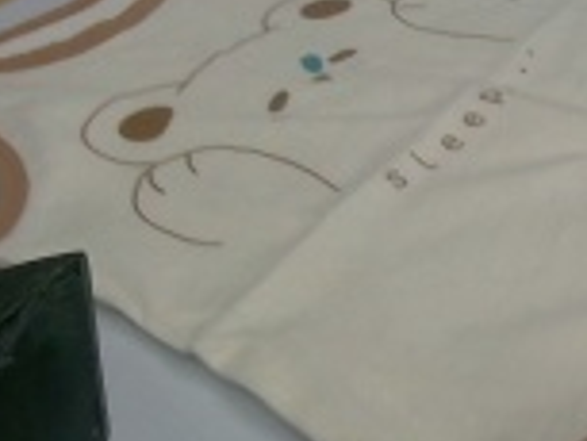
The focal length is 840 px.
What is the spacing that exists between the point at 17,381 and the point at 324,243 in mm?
189

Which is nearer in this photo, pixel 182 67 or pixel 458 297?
pixel 458 297

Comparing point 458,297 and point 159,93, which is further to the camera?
point 159,93

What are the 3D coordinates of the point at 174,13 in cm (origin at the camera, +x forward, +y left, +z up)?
(41.6, 5.4, 9.8)

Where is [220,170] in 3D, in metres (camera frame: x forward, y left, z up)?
(0.303, 0.024, 0.017)

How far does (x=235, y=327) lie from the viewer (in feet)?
0.787

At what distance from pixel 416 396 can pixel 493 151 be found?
0.110 meters

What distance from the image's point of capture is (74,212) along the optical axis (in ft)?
0.978

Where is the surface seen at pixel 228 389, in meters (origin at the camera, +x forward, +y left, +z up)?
(0.224, 0.016, -0.045)

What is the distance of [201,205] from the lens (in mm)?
290

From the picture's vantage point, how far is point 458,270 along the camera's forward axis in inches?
9.52

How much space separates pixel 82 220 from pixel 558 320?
0.530ft

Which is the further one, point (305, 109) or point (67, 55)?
point (67, 55)

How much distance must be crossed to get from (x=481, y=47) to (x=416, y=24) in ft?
0.122

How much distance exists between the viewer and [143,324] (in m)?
0.249

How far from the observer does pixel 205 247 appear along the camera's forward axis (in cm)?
27.1

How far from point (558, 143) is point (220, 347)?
137 mm

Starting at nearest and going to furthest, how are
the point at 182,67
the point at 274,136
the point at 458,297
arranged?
the point at 458,297, the point at 274,136, the point at 182,67

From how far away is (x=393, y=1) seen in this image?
389 mm

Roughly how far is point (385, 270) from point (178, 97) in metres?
0.140

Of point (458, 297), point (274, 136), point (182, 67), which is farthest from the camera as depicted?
point (182, 67)

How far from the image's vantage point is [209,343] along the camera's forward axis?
23.6 centimetres

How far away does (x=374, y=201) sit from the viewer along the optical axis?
274 mm
